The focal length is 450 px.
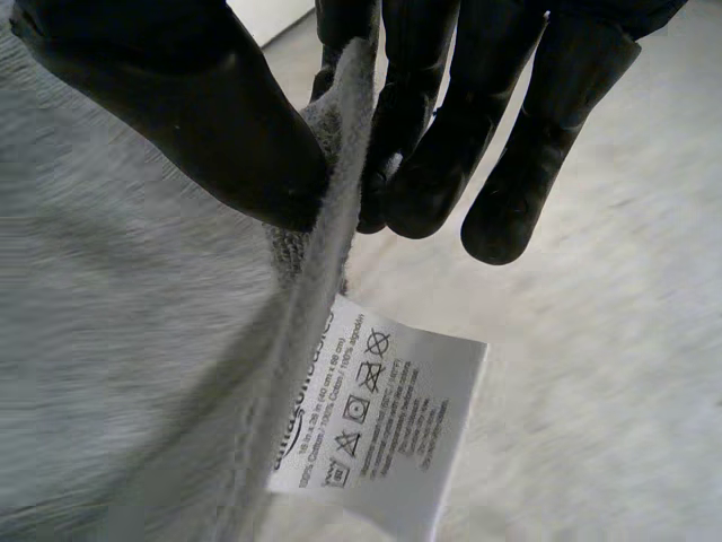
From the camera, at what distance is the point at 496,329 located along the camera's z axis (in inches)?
24.03

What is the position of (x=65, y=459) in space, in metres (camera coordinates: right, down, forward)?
(-0.371, 0.244, 0.561)

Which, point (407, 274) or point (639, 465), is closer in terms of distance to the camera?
point (639, 465)

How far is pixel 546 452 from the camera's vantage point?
1.697ft

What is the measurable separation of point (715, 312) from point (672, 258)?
0.09 m

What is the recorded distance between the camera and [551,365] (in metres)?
0.58

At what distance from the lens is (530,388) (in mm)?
561

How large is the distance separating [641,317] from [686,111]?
0.46m

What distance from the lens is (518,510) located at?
487 mm

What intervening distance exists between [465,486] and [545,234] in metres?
0.39

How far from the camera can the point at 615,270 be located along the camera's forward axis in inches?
25.36

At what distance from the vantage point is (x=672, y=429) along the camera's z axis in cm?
52.0

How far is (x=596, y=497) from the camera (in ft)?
1.60

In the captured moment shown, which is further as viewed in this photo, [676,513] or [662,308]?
[662,308]

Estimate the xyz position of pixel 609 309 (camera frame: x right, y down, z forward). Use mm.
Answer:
(350, 59, 611)

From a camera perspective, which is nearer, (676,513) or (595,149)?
(676,513)

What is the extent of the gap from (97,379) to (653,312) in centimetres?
77.5
